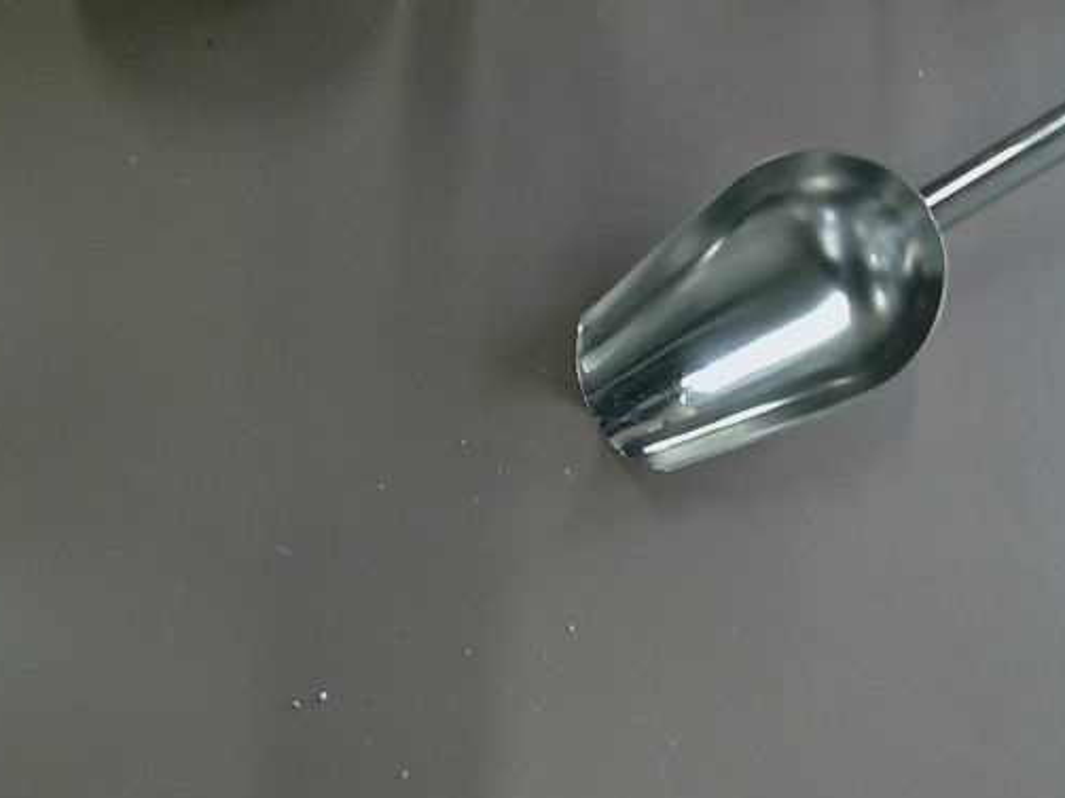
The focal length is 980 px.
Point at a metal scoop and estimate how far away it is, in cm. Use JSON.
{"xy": [797, 295], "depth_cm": 37.8}
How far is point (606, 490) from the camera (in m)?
0.40
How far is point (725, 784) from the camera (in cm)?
39.4
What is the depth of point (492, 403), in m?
0.40
